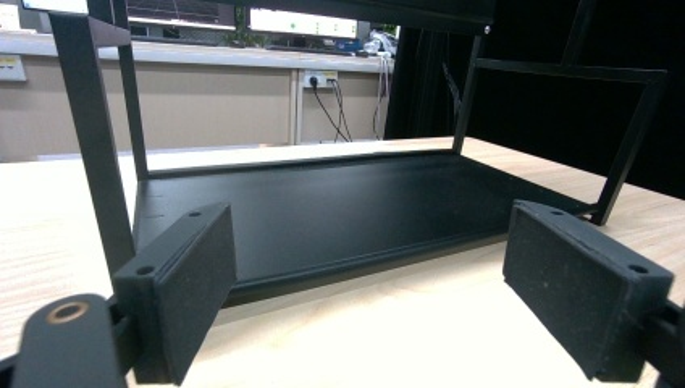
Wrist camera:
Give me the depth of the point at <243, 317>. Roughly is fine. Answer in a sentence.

The depth of the point at <243, 317> is 21 cm.

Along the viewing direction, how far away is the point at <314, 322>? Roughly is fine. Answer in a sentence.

The estimated depth of the point at <314, 322> from the camera is 21 cm.

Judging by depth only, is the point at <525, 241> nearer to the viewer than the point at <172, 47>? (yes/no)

yes

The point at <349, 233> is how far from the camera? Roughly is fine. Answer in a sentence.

In this image, the depth of the point at <349, 233> is roughly 30 cm.

